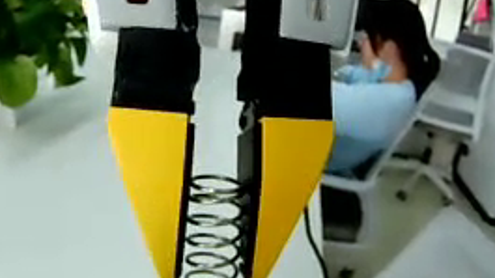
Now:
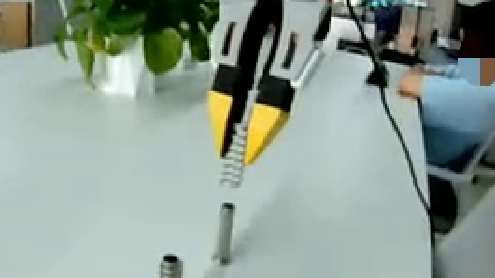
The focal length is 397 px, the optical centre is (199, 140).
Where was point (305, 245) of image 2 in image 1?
out of view
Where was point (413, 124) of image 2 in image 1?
hidden
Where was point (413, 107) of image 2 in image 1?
hidden
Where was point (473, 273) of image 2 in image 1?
out of view
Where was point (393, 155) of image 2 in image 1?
hidden
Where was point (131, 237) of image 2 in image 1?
out of view
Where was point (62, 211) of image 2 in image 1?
out of view
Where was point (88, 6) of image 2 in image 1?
out of view
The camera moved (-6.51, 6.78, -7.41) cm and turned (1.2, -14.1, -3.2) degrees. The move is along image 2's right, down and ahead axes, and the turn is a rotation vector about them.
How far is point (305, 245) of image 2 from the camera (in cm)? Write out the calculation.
In image 1: out of view, so can't triangulate
Depth ≈ 37.3 cm
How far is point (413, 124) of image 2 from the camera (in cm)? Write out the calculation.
In image 1: hidden, so can't triangulate
Depth ≈ 79.9 cm
